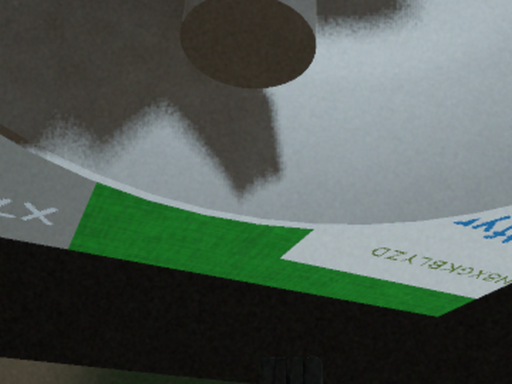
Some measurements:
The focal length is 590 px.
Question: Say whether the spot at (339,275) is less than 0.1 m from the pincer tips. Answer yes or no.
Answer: no

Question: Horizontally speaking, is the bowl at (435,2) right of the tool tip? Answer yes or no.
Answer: yes

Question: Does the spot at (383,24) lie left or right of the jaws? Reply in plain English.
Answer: Pretty sure it's right.

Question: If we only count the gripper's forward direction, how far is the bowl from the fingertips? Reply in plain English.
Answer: About 0.06 m, forward only.

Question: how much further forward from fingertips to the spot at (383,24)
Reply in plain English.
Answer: Roughly 0.06 m ahead of the tips.

